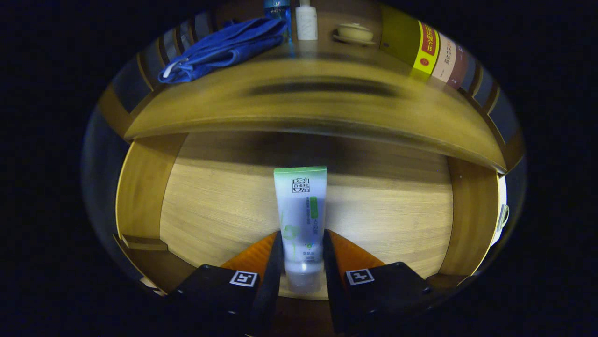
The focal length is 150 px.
What's the depth to point 253,213?
About 195 mm from the camera.

Of the two, point 221,163 and point 403,177, which one is farther back?
Point 221,163, by depth.

Camera-to-point 371,164 range?
204 mm or so.

Find the distance between point 185,154 and point 253,213.
roughly 209 mm

